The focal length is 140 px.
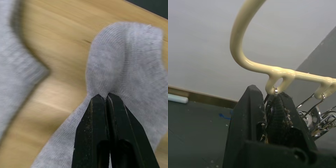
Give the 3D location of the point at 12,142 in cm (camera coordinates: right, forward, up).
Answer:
(-5.6, 11.0, -4.6)

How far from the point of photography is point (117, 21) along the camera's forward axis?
100 millimetres

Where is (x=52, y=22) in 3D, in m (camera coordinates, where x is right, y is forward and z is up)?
(-0.024, 0.108, 0.048)

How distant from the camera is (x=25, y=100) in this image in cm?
10.9

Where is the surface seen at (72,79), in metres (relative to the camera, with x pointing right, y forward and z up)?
(-0.009, 0.108, 0.004)

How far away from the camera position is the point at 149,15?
10.5 cm

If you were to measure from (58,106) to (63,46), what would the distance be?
0.157 ft

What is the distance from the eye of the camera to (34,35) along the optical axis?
0.107m

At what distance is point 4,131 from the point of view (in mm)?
108

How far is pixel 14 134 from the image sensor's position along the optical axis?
11.0cm

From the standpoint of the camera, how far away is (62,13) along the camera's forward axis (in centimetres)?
10.8

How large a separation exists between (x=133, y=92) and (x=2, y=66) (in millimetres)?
97

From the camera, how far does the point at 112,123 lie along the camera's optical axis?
0.222 ft

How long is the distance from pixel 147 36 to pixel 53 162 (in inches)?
4.62

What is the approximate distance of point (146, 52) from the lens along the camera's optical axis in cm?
9.8

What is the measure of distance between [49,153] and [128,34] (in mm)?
106

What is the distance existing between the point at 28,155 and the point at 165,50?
0.455 ft

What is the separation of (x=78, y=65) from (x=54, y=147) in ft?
0.212
